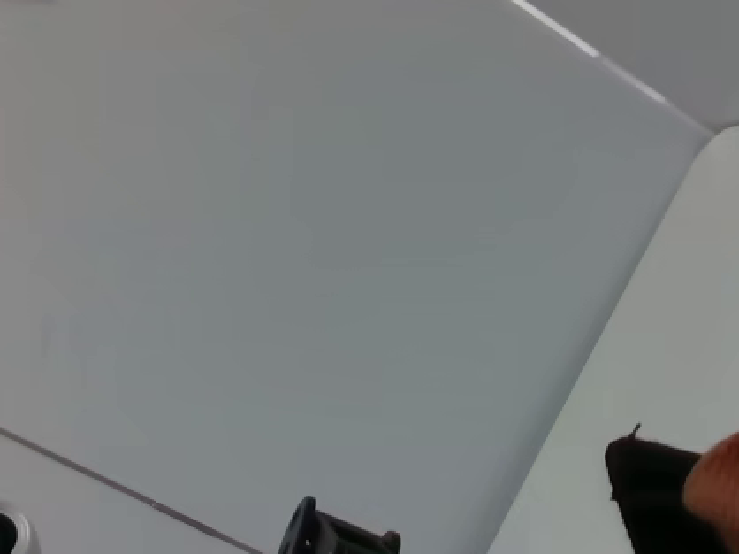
The camera is separated from pixel (685, 257) by 27.8 inches.
Between pixel (234, 213) and pixel (64, 546), the distance is 8.9 inches.
Pixel (223, 436) appears at a camera distance of 26.6 inches.
Pixel (64, 546) appears at a camera distance of 25.5 inches.
Pixel (106, 100) has a depth from the camera of 25.6 inches.
Seen from the camera, pixel (713, 0) lies at a depth of 23.8 inches.
